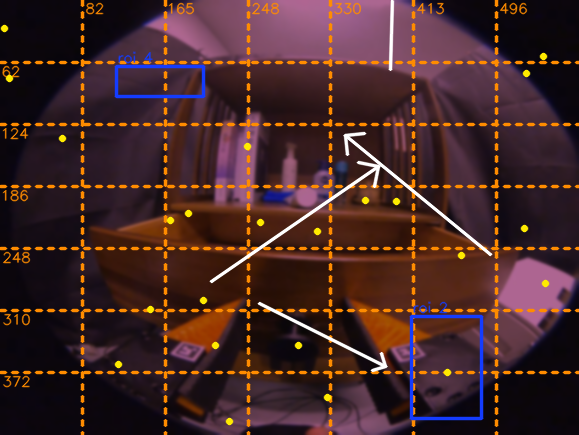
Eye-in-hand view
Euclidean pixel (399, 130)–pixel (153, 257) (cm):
66
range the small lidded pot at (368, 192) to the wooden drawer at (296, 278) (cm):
49
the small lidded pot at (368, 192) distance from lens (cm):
55
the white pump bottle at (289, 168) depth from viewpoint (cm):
55
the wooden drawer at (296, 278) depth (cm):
14
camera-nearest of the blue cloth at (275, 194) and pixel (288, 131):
blue cloth at (275, 194)
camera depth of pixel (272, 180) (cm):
66
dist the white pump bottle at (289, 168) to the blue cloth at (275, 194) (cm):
11
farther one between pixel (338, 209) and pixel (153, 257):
pixel (338, 209)
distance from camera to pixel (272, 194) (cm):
50
